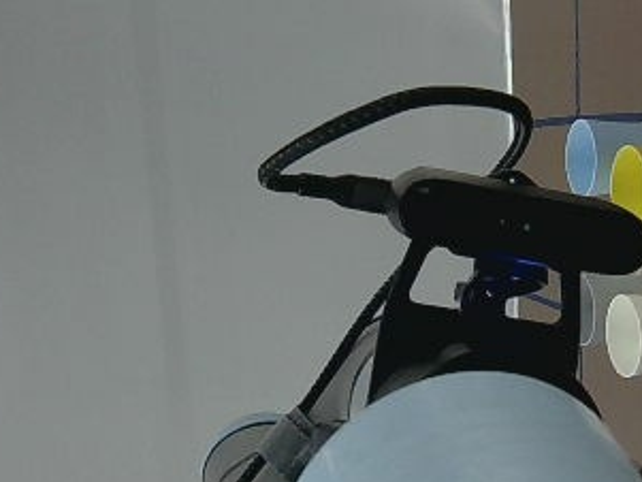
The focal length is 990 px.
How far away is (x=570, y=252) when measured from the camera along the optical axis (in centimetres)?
32.0

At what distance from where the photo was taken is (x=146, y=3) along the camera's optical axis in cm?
213.5

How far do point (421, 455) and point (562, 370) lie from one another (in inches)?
5.88

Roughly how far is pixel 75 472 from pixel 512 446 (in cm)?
213.4

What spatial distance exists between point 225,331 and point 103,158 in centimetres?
43.6

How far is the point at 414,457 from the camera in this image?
185 millimetres

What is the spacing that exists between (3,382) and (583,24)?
4.919 feet

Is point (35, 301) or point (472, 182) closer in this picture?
point (472, 182)

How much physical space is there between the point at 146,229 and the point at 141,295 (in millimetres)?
140

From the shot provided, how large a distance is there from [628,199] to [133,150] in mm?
1444

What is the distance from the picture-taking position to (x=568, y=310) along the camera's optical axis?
324mm

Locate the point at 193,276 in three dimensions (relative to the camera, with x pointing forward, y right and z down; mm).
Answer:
(2180, -271, 77)

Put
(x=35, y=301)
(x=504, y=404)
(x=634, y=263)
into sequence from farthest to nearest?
(x=35, y=301), (x=634, y=263), (x=504, y=404)

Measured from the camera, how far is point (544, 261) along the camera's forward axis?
32.1 centimetres

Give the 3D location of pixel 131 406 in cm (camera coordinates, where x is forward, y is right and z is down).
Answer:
(218.6, -40.7, 35.8)

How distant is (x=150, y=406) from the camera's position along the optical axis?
86.19 inches

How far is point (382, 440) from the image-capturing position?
0.641 feet

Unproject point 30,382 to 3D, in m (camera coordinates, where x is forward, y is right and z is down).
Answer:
(2.163, -0.606, 0.301)

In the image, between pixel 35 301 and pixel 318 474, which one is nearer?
pixel 318 474

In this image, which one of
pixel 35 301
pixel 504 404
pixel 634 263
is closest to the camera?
pixel 504 404

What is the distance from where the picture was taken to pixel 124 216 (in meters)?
2.159

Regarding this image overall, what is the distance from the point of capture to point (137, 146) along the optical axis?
215.4cm
